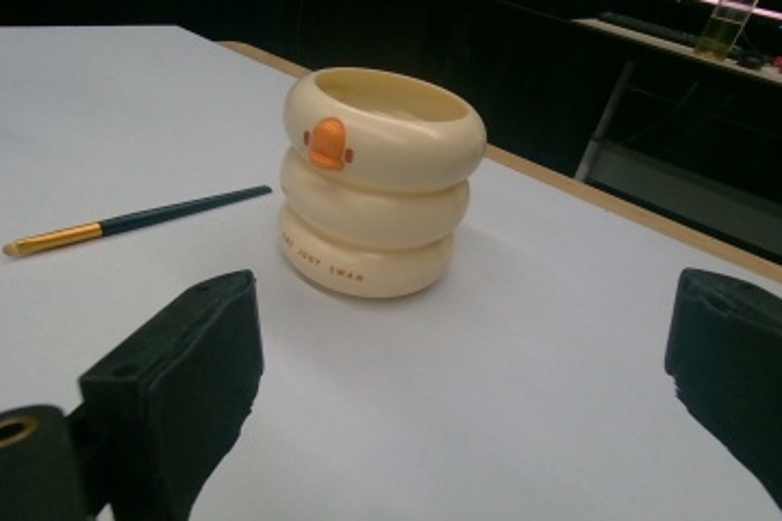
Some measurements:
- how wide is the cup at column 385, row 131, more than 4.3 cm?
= Yes
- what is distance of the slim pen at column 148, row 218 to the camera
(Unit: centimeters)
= 26.9
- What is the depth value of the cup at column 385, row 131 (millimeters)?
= 203
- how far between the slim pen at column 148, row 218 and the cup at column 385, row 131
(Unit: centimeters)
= 15.9
